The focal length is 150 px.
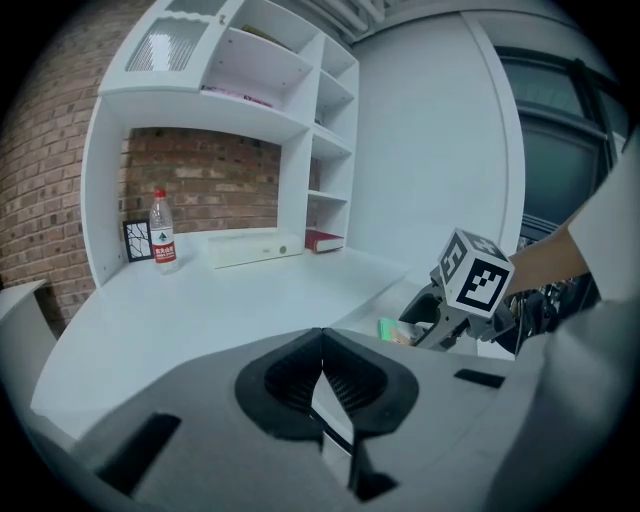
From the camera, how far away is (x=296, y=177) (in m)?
0.58

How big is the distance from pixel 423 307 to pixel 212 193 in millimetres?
841

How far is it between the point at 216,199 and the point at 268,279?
51.6 centimetres

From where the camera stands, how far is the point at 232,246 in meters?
0.42

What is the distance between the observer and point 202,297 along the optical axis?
10.30 inches

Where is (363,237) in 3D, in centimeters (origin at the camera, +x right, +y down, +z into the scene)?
(32.3, -12.9, 108.8)

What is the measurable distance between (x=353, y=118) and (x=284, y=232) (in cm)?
70.7

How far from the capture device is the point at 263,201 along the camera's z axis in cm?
75.3

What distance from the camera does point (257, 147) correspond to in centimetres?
63.9

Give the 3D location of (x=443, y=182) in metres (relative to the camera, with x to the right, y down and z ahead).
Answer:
(0.673, -0.395, 0.642)

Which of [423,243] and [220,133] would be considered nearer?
[220,133]

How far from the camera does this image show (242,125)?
0.44m

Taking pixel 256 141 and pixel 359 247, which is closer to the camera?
pixel 256 141

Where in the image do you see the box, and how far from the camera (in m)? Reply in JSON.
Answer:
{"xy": [391, 329], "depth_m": 0.223}

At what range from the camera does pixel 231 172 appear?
0.60 meters

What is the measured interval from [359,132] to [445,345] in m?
1.34

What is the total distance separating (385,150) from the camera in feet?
2.78

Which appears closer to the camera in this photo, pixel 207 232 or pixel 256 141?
pixel 207 232
